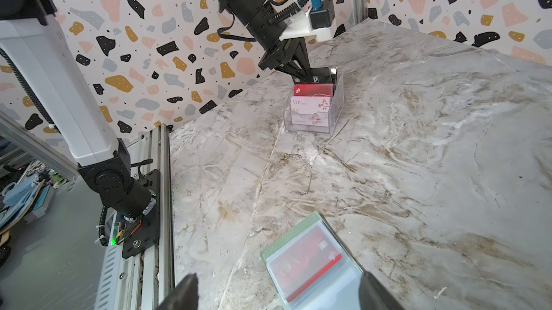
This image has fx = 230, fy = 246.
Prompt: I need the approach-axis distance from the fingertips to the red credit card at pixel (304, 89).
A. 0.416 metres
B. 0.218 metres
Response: A

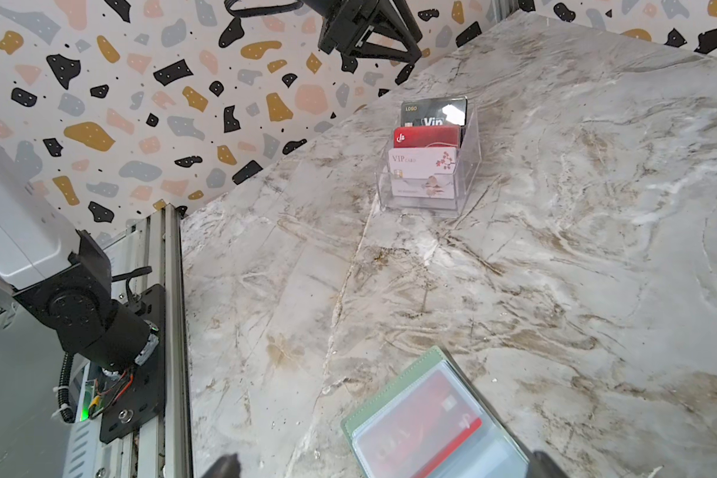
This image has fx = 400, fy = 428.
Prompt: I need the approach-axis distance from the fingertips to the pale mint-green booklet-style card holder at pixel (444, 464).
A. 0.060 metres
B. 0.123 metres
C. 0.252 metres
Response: B

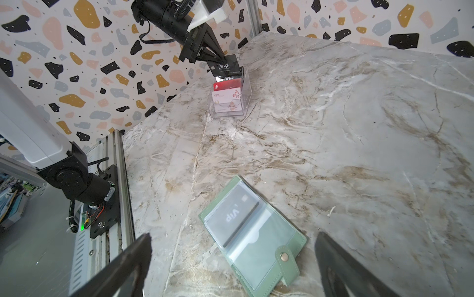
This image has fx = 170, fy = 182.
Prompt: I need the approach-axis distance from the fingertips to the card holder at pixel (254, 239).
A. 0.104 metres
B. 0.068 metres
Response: A

